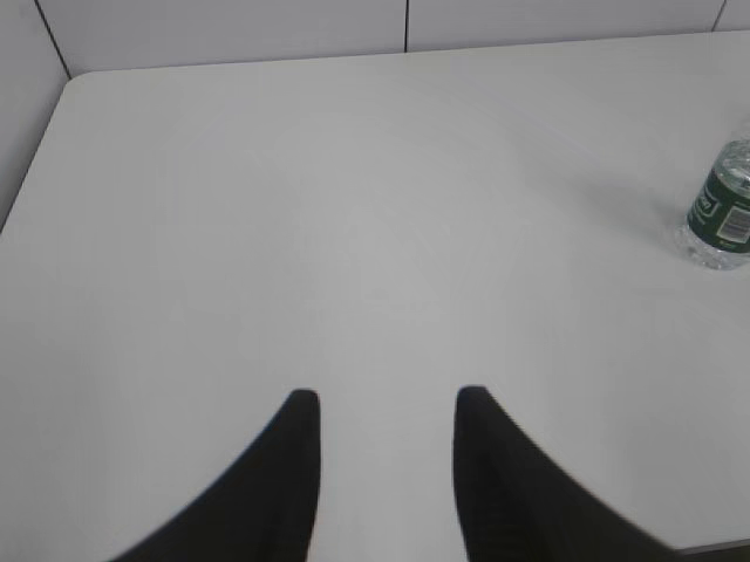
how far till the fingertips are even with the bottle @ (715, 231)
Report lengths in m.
about 0.316 m

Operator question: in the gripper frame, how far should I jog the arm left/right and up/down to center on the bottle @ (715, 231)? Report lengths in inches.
9.8 in to the right, 2.3 in down

